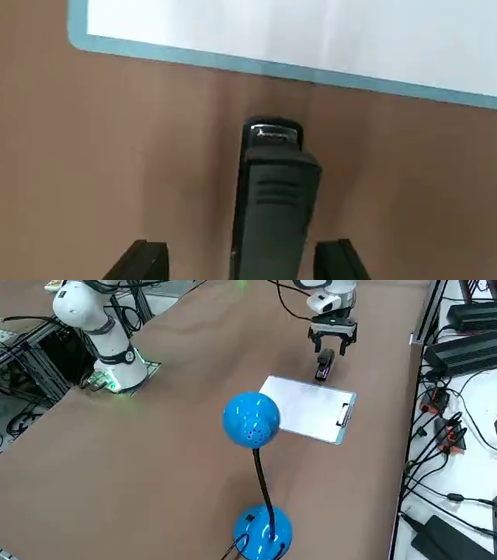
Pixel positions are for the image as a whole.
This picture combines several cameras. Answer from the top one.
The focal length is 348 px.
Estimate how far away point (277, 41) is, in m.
0.21
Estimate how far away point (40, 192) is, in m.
0.23
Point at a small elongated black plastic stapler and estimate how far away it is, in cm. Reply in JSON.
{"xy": [271, 230], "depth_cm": 15.5}
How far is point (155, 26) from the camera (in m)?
0.21
